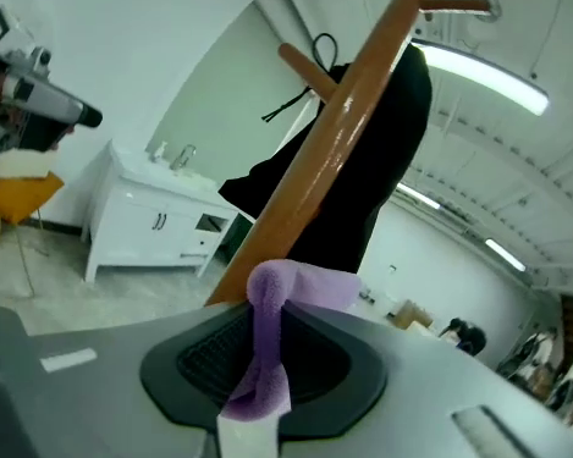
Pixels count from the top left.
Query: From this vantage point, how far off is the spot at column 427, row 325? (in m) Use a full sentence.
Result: The camera's distance to the spot at column 427, row 325 comes out to 3.35 metres.
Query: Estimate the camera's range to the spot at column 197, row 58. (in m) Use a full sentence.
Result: The spot at column 197, row 58 is at a depth of 0.91 metres.
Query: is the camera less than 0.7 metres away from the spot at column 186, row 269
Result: Nope.
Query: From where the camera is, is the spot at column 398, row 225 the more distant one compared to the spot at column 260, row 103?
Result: Yep.
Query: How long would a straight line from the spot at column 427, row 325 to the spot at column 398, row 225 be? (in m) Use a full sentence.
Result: As the crow flies, the spot at column 427, row 325 to the spot at column 398, row 225 is 2.32 metres.
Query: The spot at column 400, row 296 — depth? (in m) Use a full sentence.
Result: In camera coordinates, the spot at column 400, row 296 has a depth of 3.93 metres.
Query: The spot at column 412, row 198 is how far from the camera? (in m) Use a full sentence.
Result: The z-distance from the camera to the spot at column 412, row 198 is 3.75 metres.
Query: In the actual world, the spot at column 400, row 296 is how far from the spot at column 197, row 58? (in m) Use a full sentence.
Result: The actual distance between the spot at column 400, row 296 and the spot at column 197, row 58 is close to 5.26 metres.
